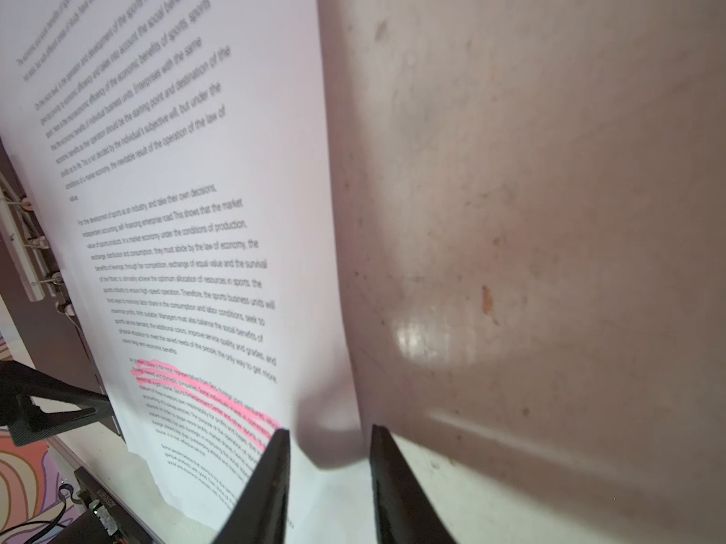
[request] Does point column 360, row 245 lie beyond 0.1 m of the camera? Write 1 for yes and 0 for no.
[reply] 0
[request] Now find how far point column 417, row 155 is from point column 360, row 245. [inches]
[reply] 1.0 in.
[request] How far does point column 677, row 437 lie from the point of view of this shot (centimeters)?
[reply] 6.8 cm.
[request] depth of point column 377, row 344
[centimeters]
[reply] 9.3 cm.
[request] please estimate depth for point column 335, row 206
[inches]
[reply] 3.2 in.
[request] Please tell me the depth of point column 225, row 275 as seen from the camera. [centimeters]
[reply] 10.6 cm.
